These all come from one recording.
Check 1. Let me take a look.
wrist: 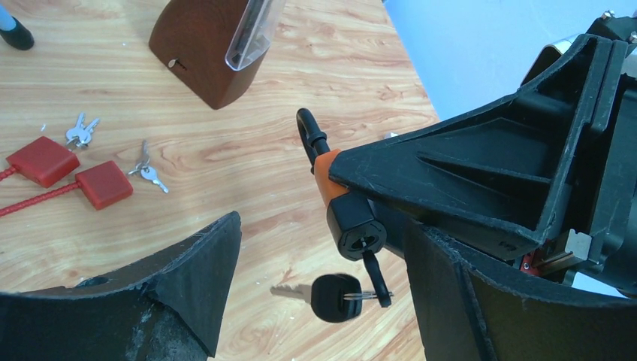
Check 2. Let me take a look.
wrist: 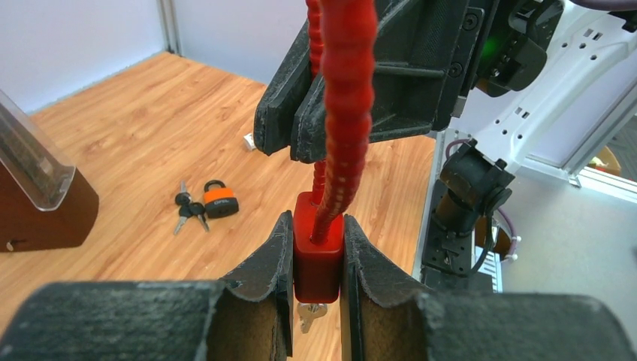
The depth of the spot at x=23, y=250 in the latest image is 39.3 centimeters.
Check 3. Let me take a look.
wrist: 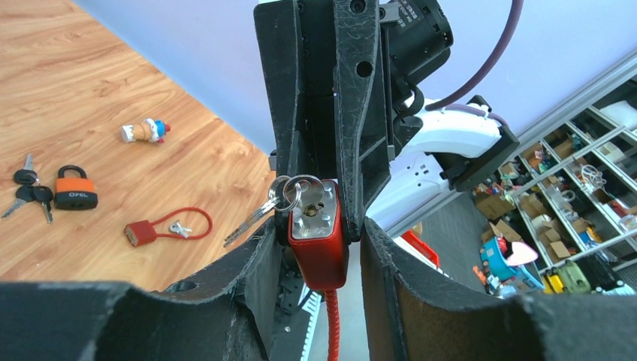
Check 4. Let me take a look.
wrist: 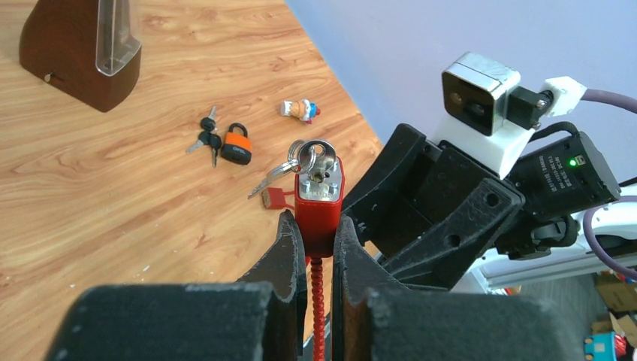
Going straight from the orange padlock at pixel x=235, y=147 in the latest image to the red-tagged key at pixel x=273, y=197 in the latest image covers 9.7 centimeters.
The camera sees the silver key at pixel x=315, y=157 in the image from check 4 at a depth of 12.0 centimeters.
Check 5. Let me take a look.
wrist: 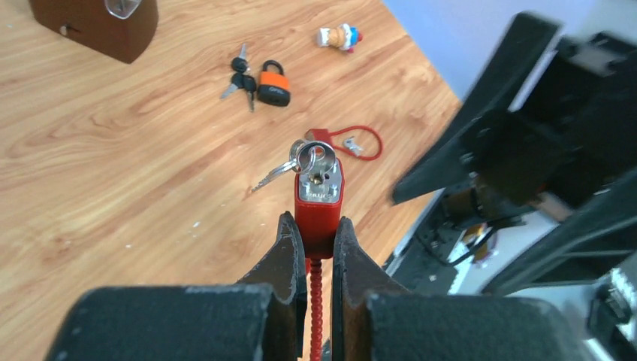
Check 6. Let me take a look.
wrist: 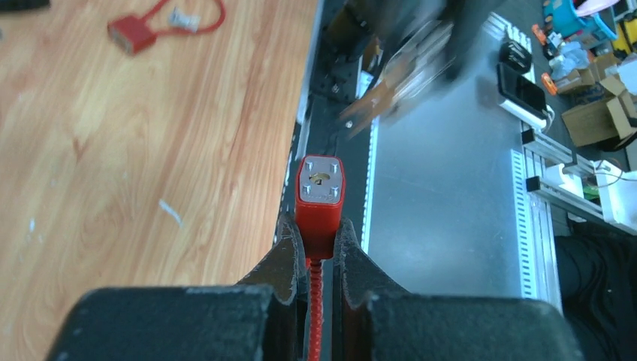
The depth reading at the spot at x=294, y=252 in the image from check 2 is 11.1 centimeters.
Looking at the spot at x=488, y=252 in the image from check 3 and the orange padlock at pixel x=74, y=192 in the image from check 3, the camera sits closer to the orange padlock at pixel x=74, y=192 in the image from check 3.
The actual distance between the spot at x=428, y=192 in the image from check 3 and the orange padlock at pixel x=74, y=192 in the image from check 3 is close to 50.9 centimeters.
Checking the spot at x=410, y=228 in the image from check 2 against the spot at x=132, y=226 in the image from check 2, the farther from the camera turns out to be the spot at x=410, y=228 in the image from check 2.
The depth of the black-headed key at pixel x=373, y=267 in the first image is 14.3 centimeters.
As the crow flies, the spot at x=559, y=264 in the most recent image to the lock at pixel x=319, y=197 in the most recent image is 83.8 centimeters.
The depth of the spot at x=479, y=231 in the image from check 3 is 424.6 centimeters.
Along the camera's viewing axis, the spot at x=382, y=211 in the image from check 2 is 53.9 centimeters out.
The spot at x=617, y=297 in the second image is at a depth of 48.2 centimeters.
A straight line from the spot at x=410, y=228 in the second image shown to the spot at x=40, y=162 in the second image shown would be 49.4 centimeters long.
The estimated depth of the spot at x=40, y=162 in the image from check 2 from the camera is 36.3 centimeters.
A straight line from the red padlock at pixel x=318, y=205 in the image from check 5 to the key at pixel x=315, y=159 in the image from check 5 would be 1.7 centimeters long.
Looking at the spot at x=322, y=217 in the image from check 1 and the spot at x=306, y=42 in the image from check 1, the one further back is the spot at x=306, y=42 in the image from check 1.
